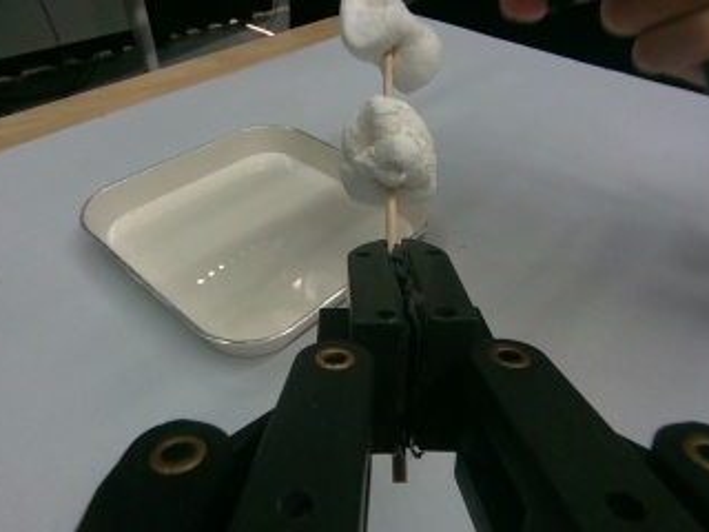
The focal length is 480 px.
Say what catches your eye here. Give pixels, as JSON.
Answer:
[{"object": "skewer", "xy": [388, 218]}]

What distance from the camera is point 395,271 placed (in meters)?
0.10

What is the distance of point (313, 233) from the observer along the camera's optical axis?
0.27 m

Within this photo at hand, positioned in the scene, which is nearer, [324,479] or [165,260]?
[324,479]

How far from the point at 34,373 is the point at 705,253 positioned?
0.35 metres

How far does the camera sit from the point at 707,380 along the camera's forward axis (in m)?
0.22

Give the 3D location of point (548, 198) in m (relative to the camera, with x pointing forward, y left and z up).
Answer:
(0.314, -0.126, 0.044)

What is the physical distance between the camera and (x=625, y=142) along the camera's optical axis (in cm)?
37.3

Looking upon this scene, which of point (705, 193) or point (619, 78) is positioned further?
point (619, 78)

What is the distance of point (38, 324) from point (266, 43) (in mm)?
417

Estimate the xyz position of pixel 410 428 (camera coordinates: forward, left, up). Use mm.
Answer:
(83, -10, -28)

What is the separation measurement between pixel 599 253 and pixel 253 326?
197 millimetres

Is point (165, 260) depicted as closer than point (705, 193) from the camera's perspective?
Yes

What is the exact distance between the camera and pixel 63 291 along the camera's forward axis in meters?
0.23

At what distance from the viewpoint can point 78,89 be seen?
1776 mm

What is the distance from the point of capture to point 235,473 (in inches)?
2.29

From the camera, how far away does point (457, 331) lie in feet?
0.25
